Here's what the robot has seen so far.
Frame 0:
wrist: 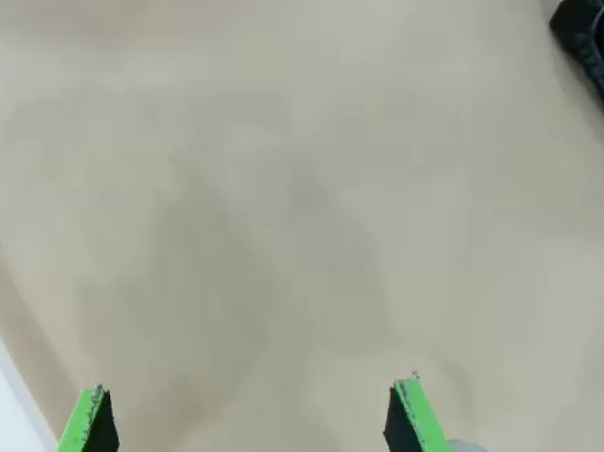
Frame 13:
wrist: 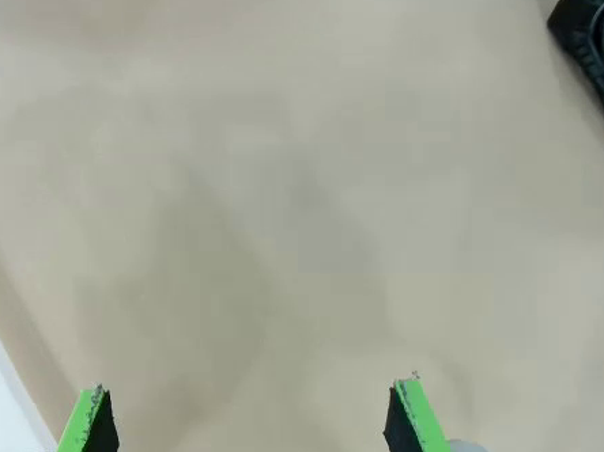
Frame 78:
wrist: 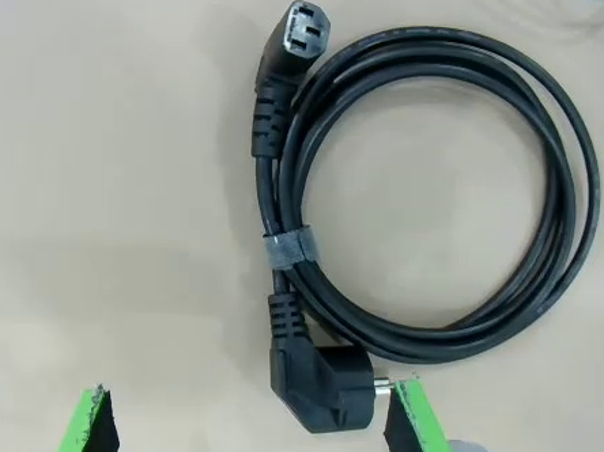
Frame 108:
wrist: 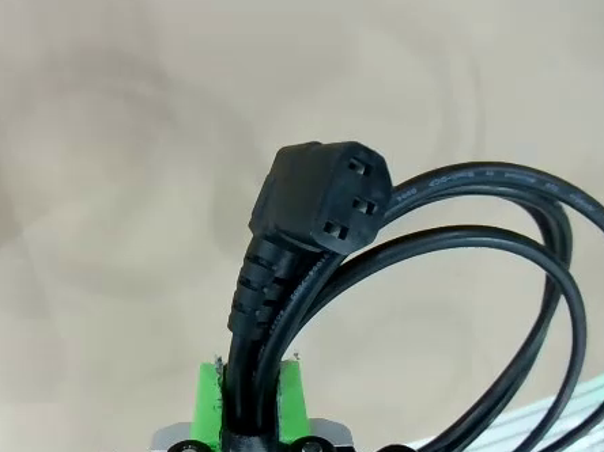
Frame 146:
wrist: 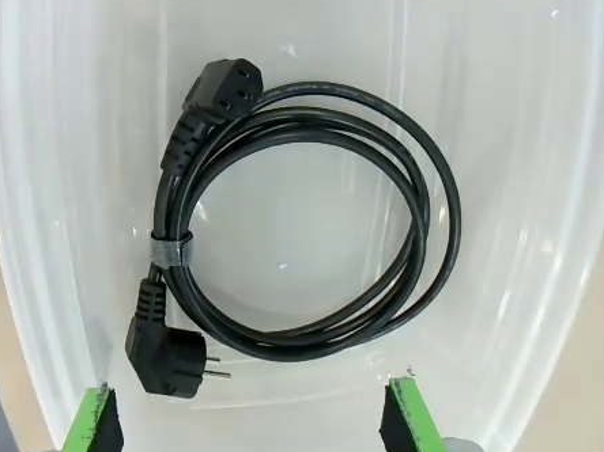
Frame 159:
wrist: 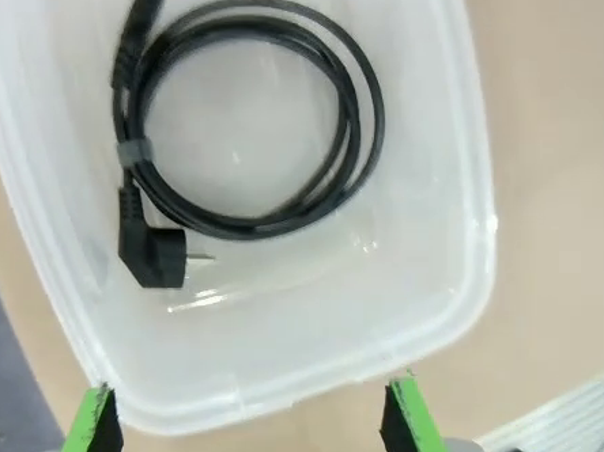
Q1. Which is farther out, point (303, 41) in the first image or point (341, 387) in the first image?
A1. Point (303, 41) in the first image, I'd say.

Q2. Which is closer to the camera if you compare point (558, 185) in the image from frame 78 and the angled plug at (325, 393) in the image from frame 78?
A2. The angled plug at (325, 393) in the image from frame 78 is closer.

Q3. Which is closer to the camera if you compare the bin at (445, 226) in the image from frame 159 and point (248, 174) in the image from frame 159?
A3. Pretty sure it's the bin at (445, 226) in the image from frame 159.

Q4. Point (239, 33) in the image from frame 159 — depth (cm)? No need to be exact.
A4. Close to 27 centimetres.

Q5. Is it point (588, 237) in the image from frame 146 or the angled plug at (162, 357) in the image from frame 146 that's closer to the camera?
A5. I'd say point (588, 237) in the image from frame 146.

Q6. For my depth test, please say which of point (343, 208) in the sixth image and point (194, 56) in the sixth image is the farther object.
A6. Point (343, 208) in the sixth image lies farther out.

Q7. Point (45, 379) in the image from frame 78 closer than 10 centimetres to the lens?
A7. No

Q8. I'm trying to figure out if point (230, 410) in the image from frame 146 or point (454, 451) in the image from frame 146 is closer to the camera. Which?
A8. That's point (454, 451) in the image from frame 146.

